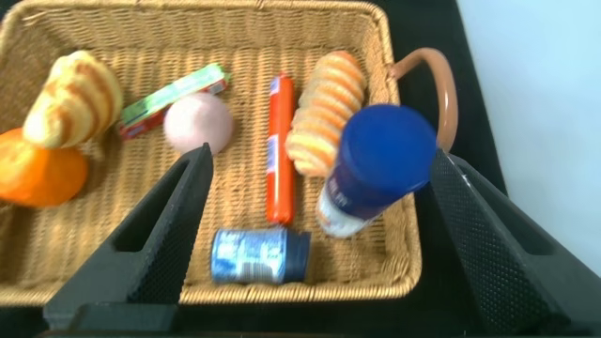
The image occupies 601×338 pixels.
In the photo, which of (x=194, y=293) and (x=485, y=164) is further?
(x=485, y=164)

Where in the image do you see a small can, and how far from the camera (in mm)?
[258, 255], 256 mm

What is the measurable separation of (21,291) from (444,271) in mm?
369

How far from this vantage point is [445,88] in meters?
0.23

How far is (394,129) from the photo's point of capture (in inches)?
6.28

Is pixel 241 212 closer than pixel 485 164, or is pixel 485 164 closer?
pixel 241 212

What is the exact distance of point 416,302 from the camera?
293 mm

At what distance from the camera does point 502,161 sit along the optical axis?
0.34m

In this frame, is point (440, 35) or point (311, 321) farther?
point (440, 35)

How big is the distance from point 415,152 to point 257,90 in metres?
0.26

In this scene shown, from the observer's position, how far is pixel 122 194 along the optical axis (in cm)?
32.0

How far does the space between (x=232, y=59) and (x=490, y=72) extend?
0.32m

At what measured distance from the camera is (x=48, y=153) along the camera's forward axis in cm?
26.9

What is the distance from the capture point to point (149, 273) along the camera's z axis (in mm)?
73

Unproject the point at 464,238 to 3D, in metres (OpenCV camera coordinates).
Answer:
(0.056, 0.022, 0.102)

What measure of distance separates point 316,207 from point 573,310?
22.4 centimetres

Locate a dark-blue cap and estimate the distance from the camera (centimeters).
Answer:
(377, 169), 15.1 centimeters

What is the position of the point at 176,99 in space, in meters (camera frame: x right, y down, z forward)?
(-0.133, -0.078, 0.331)

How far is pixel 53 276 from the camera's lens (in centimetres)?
29.3
